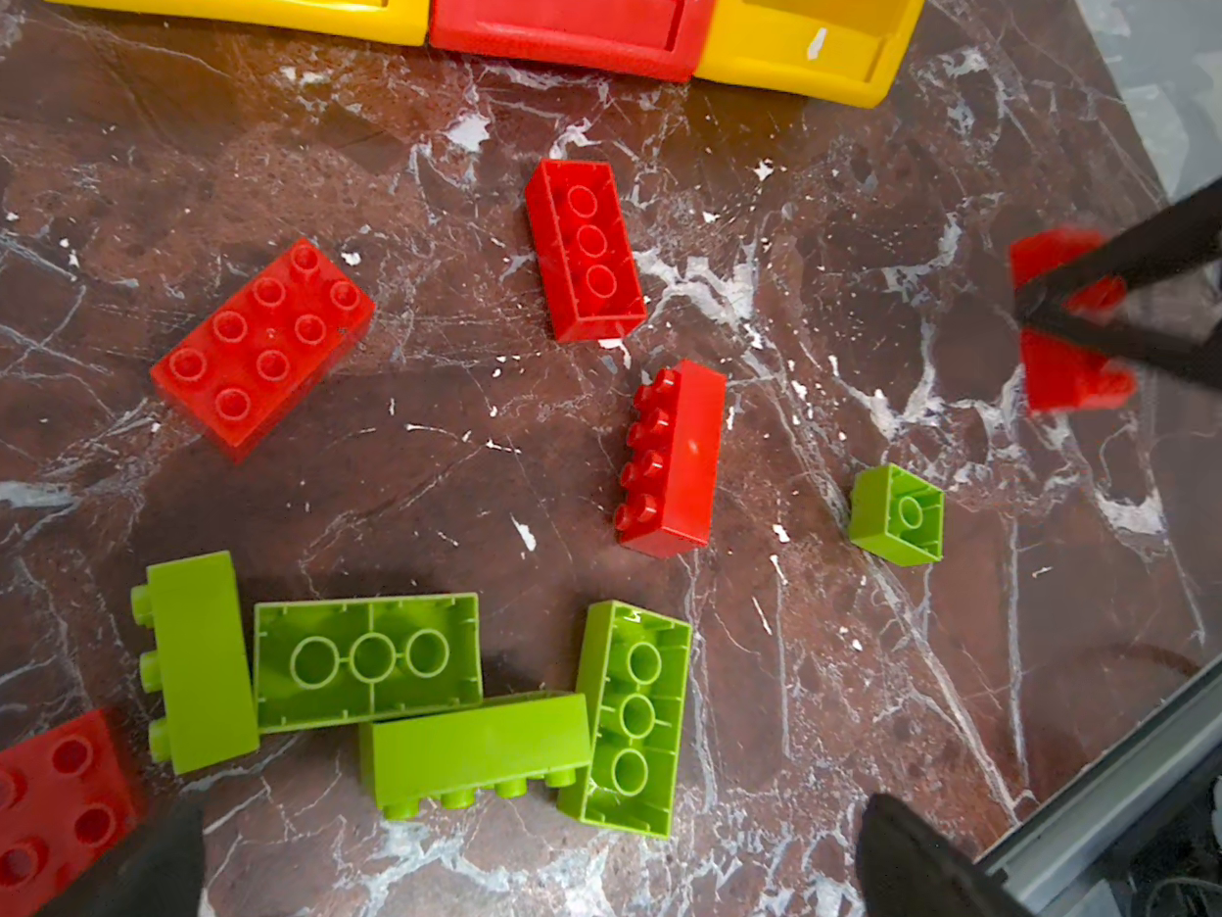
1. What's the depth to the small green brick at x=895, y=527 (inches)? Answer in JSON.
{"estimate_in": 11.2}
2. Ignore everything else; how wide is the small green brick at x=895, y=527 (inches)? Answer in JSON.
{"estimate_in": 1.6}
3. Guess the length of the long red lego at x=249, y=363. [inches] Answer in JSON.
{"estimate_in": 2.5}
